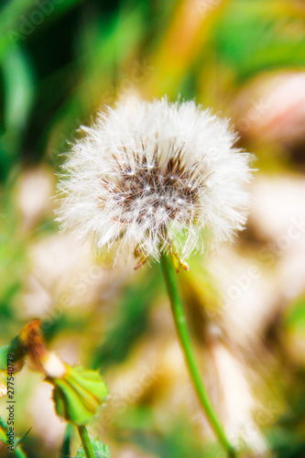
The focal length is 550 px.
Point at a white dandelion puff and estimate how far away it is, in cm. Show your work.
Pixel: (155, 180)
Endpoints: (59, 184), (250, 175)
Size in pixels = √((250 − 59)² + (184 − 175)²) = 191 px
Real size ≈ 3.7 cm
Depth = focal length × real size ÷ size in pixels = 550 × 3.7 ÷ 191 = 10.7 cm
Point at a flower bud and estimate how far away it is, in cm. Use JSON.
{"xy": [78, 394], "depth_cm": 9.2}
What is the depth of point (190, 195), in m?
0.105
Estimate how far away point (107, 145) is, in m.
0.109
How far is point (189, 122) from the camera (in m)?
0.109
